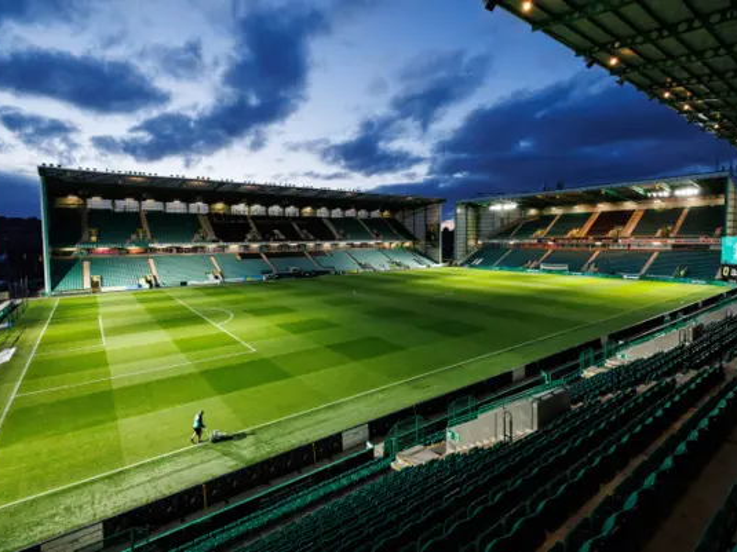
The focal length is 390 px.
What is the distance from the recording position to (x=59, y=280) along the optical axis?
39737 mm

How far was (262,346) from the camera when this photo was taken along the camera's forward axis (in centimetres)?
2005

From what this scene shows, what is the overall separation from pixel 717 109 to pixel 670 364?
16.2m

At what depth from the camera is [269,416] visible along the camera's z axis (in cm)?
1269

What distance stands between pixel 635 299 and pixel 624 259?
2387 cm

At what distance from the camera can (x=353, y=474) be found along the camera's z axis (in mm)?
9690

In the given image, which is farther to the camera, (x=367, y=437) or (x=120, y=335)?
(x=120, y=335)

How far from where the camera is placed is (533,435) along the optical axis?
8145 mm

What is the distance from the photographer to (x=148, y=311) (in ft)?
96.3

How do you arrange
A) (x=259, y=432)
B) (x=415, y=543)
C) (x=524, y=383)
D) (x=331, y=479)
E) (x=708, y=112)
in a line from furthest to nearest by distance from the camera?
(x=708, y=112) > (x=524, y=383) > (x=259, y=432) > (x=331, y=479) > (x=415, y=543)

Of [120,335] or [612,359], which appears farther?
[120,335]

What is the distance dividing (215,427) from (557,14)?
52.7ft

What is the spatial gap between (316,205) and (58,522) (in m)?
61.4

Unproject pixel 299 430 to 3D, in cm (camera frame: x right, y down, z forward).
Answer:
(-214, 474, 1185)

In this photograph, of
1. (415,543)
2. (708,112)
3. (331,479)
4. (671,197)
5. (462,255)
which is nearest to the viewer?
(415,543)

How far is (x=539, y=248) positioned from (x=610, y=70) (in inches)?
2103

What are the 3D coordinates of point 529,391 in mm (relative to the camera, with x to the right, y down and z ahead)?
(5070, 3650, 12404)

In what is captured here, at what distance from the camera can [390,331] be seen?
23.0m

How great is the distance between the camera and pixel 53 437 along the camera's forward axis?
37.6 ft

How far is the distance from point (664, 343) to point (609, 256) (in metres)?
45.6

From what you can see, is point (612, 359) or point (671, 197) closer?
point (612, 359)

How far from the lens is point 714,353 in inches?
438

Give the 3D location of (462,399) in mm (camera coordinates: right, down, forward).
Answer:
(3117, 4148, 13084)
